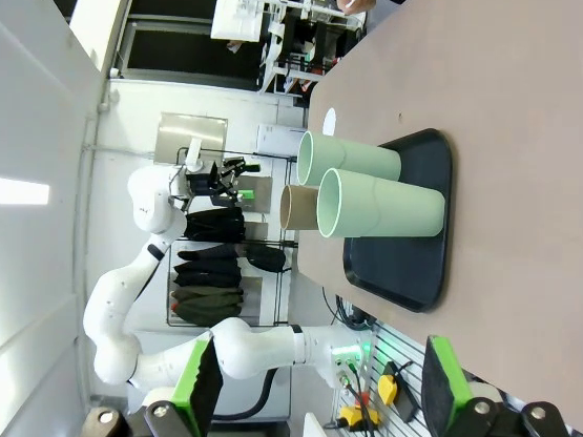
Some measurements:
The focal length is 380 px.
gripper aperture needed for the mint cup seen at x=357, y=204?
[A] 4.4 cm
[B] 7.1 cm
B
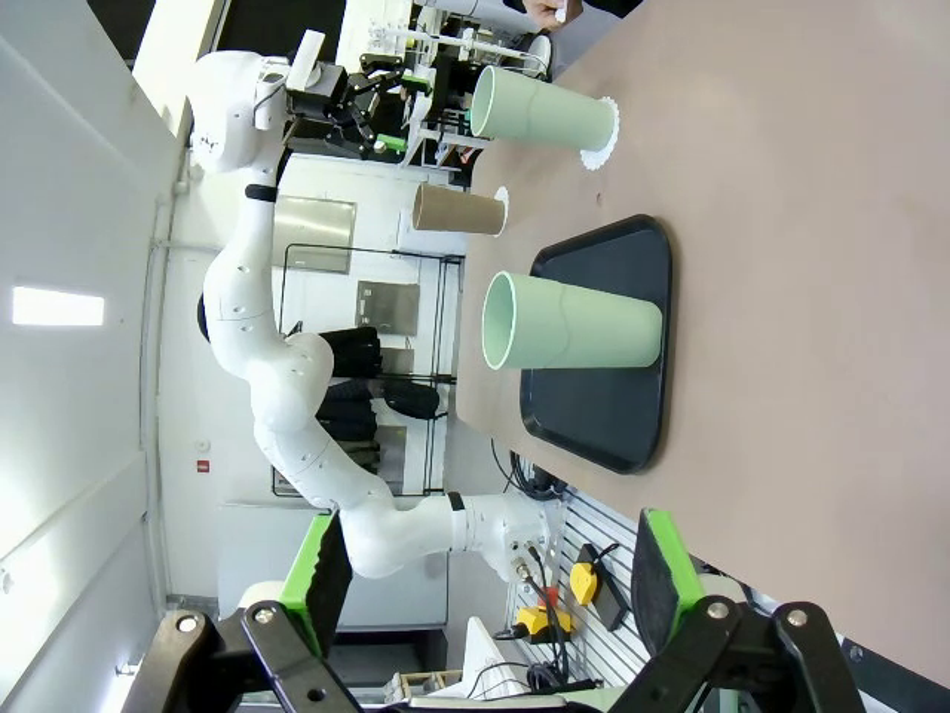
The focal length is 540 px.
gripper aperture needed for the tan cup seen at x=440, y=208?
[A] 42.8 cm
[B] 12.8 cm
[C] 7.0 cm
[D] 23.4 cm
C
